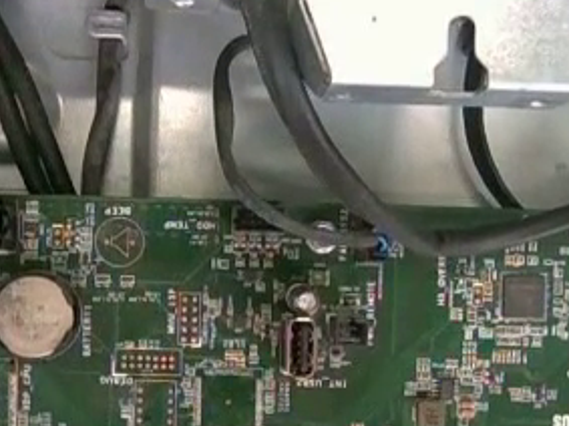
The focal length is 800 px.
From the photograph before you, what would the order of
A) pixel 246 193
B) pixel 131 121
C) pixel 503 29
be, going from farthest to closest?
pixel 131 121 → pixel 246 193 → pixel 503 29

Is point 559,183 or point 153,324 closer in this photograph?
point 153,324

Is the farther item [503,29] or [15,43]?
[15,43]

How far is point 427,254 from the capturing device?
0.190m

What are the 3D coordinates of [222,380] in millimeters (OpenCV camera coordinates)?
(-16, 42, 197)

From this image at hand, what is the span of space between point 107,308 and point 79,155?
0.147 feet

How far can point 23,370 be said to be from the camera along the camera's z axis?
192 mm

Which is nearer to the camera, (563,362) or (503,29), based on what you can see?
(503,29)

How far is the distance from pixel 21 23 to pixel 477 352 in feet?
0.489

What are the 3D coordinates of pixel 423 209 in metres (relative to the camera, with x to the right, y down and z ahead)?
(0.035, 0.000, 0.206)

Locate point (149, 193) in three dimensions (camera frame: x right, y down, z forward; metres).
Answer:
(-0.036, -0.005, 0.214)

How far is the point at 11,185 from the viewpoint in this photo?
0.697 ft

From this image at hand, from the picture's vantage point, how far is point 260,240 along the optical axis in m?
0.201

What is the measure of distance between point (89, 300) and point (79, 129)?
0.049 meters

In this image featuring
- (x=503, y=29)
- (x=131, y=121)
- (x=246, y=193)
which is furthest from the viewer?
(x=131, y=121)

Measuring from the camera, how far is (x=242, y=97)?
0.218m

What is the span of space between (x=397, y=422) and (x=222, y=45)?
0.357ft

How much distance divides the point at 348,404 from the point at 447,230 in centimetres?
5.0

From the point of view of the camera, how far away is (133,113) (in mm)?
216

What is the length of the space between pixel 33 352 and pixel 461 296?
0.107 meters

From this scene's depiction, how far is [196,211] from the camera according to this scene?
20.0 centimetres

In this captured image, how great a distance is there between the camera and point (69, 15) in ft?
0.717

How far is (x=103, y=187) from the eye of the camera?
0.213m
